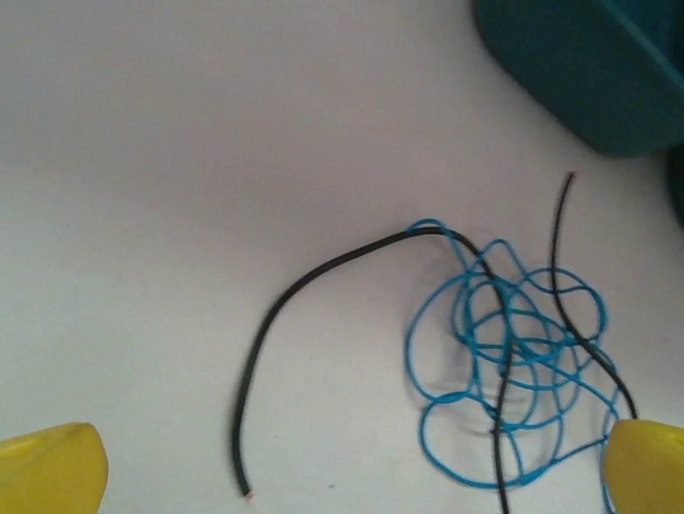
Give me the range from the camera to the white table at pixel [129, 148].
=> 167 mm
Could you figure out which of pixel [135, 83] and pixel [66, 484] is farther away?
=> Pixel [135, 83]
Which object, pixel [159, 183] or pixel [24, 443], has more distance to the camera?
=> Pixel [159, 183]
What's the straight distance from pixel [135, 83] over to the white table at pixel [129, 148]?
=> 24 mm
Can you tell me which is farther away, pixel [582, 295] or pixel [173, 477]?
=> Pixel [582, 295]
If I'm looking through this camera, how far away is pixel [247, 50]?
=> 193 mm
